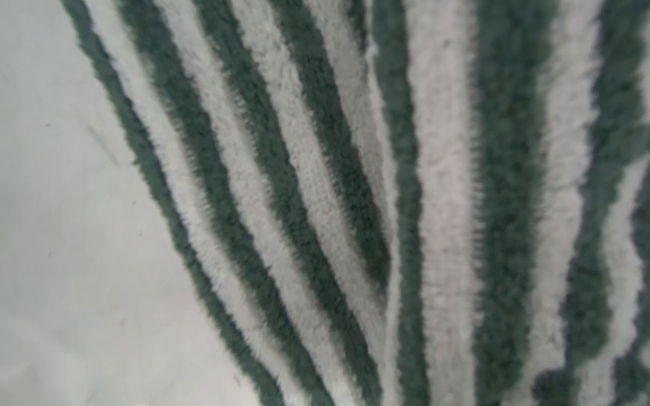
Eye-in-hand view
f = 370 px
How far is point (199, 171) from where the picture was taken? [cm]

11.9

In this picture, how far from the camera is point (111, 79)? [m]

0.120

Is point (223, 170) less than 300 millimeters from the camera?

Yes

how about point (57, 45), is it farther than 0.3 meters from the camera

No

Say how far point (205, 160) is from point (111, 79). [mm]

33

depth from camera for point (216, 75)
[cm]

10.9

